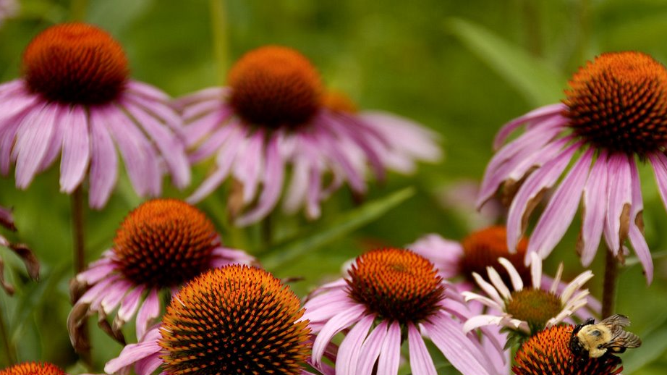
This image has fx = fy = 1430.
**Question:** What's the z-distance of the green leaf at x=333, y=229 from the camera?
a. 12.0cm
b. 88.2cm
c. 23.3cm
d. 45.4cm
**Answer:** d

**Question:** Estimate the distance that separates the hairy flower stem at x=80, y=268 and the green leaf at x=333, y=229.
a. 0.9cm
b. 4.1cm
c. 8.4cm
d. 2.0cm
**Answer:** c

**Question:** ok so the spiky orange disc florets at x=235, y=335 and the hairy flower stem at x=80, y=268, which one is further away from the camera in this shot
a. the spiky orange disc florets
b. the hairy flower stem
**Answer:** b

**Question:** i need the depth for the purple coneflower at x=288, y=137
a. 49.9cm
b. 91.3cm
**Answer:** a

**Question:** I need to know which is nearer the camera, the point at x=318, y=128 or the bumblebee.
a. the bumblebee
b. the point at x=318, y=128
**Answer:** a

**Question:** Looking at this photo, would you say the point at x=210, y=313 is nearer to the camera than the point at x=58, y=239?
a. Yes
b. No
**Answer:** a

**Question:** Measure the spiky orange disc florets at x=235, y=335 to the purple coneflower at x=288, y=137, straight line.
a. 17.9cm
b. 9.0cm
c. 71.2cm
d. 35.7cm
**Answer:** a

